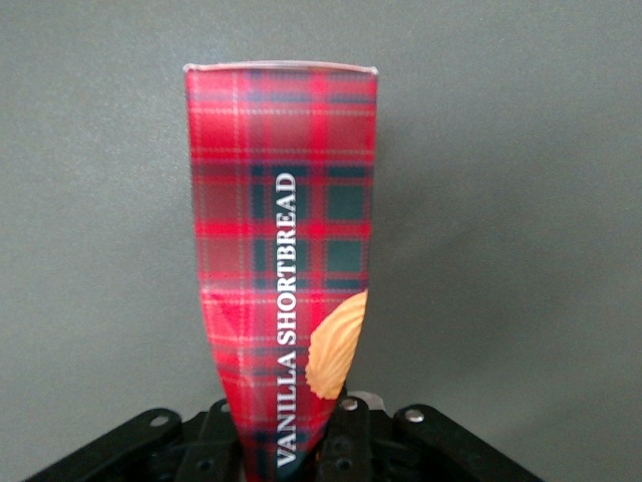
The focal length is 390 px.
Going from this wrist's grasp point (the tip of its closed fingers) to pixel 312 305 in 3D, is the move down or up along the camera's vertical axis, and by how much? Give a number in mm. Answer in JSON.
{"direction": "up", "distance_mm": 39}

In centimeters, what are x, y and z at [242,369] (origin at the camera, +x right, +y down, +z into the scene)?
(-1.9, 2.9, 9.1)

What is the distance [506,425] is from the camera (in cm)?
21.8

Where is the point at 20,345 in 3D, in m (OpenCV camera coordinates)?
(-0.153, 0.050, 0.195)

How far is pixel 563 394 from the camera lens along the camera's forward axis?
21.5 cm

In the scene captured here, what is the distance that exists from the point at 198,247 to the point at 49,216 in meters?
0.14

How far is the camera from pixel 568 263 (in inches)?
7.78

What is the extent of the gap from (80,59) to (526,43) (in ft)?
0.64

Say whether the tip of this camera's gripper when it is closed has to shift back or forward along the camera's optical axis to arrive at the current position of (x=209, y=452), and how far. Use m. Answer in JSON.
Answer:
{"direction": "back", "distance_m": 0.075}

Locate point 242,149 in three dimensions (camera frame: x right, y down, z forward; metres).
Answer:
(-0.017, -0.020, 0.081)

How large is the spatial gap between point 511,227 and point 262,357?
0.497ft

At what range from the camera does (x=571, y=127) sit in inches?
7.17

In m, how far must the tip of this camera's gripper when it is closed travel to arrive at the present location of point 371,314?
0.05

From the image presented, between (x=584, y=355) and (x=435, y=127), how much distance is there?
149 mm

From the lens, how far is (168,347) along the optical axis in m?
0.20

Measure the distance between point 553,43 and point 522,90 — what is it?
0.076 feet

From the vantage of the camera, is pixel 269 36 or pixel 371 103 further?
pixel 269 36

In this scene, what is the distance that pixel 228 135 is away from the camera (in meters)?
0.08

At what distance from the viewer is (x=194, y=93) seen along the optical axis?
0.258 feet

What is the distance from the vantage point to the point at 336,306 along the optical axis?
0.09 m

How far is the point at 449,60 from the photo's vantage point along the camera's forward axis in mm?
173

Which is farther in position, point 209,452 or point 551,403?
point 551,403

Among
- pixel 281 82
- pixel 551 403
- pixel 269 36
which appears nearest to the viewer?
pixel 281 82

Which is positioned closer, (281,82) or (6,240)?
(281,82)

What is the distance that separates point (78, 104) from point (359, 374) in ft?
0.61

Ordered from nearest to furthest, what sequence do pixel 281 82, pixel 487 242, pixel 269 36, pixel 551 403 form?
1. pixel 281 82
2. pixel 269 36
3. pixel 487 242
4. pixel 551 403

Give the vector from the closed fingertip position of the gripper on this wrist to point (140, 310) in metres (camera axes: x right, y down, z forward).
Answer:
(-0.079, -0.020, 0.030)
